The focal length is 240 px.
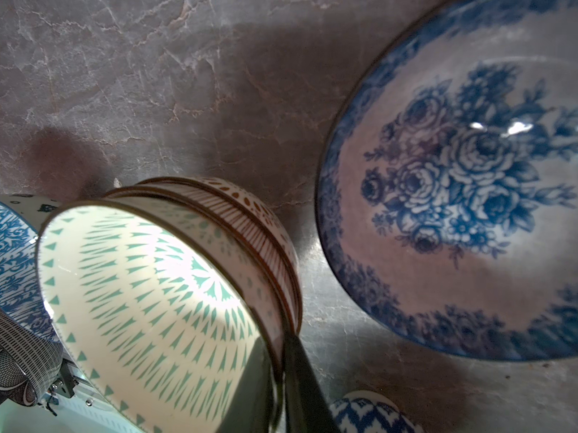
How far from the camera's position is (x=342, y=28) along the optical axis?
11.9cm

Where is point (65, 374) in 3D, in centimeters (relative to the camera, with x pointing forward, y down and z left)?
(32.6, 20.8, 31.5)

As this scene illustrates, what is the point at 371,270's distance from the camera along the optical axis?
116 millimetres

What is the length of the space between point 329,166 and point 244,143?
0.079 metres

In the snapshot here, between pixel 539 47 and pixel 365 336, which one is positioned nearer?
pixel 539 47

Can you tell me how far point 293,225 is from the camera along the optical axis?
0.163 m

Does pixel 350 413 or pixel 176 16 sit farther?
pixel 350 413

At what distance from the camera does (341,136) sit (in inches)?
3.43

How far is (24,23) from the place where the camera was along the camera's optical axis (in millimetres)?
156

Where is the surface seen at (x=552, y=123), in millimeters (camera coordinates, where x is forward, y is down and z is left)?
(102, -34, -104)

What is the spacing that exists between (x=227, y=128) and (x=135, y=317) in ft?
0.387

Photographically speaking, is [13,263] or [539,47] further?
[13,263]

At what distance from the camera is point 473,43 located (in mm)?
86

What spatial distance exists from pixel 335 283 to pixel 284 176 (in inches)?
3.07

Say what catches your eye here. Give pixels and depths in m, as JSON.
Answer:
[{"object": "blue floral bowl", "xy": [475, 188], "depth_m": 0.123}]

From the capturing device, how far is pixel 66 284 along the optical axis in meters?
0.111

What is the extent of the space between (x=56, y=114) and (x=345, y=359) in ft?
0.946

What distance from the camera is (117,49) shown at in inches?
5.79
